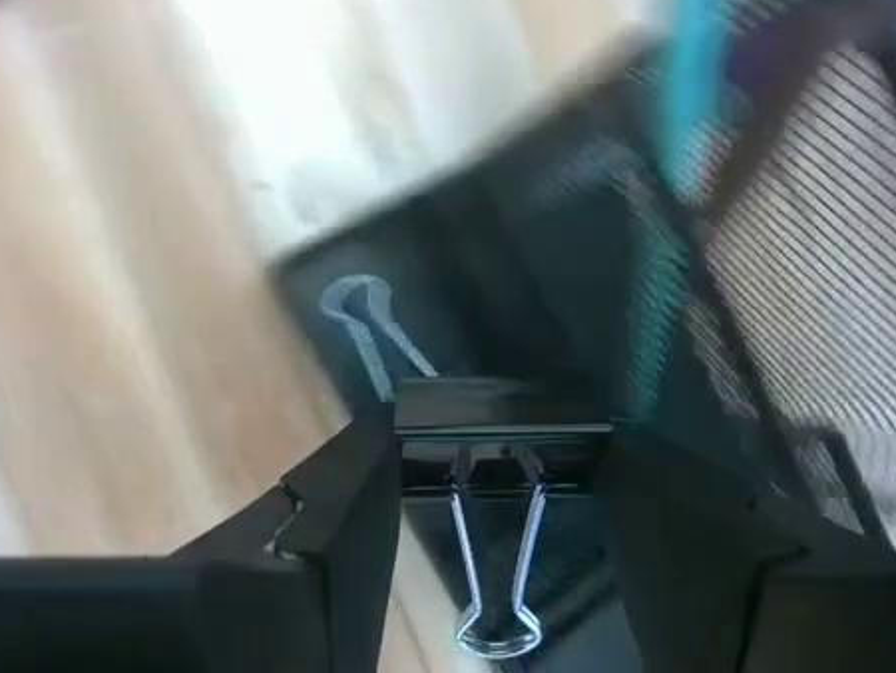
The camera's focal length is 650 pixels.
The left-right offset of the teal pen at pixel (685, 136) with respect to the end effector is 32 mm right.
From the fingertips, the distance to the black binder clip at pixel (498, 431) comes to 12 mm.
The approach depth from the fingertips to the teal pen at pixel (685, 136) is about 17 mm.
